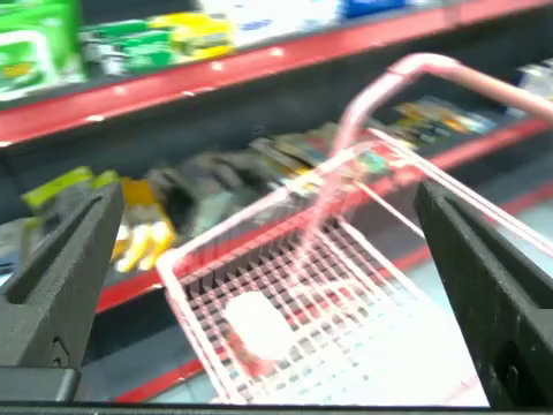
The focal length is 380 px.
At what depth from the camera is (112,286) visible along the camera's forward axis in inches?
29.05

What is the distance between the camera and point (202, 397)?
102.7 centimetres

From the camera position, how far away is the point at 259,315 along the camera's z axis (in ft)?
1.886

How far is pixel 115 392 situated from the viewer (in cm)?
95.1

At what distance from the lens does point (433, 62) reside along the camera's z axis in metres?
0.685

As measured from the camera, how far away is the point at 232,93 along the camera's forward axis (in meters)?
0.965

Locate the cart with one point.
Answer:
(332, 288)
